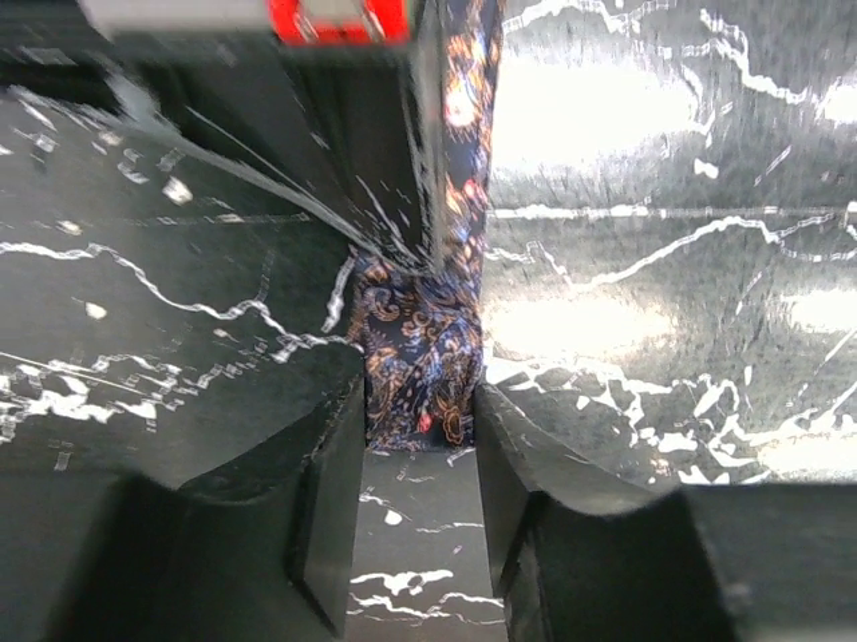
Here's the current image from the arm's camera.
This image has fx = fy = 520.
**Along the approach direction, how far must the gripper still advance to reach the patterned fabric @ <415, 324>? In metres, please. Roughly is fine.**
~0.03 m.

